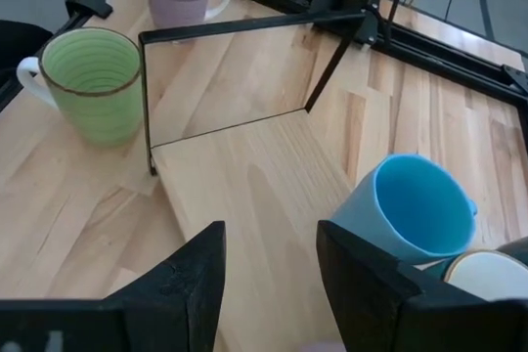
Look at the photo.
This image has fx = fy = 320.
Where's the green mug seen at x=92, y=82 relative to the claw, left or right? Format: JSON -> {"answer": "left"}
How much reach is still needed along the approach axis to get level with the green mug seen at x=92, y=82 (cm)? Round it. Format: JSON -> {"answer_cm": 25}
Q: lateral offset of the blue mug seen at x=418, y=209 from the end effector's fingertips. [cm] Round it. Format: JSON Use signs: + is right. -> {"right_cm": 16}
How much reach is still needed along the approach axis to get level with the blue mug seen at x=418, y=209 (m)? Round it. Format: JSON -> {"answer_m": 0.18}
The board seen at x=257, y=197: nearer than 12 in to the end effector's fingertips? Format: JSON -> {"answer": true}
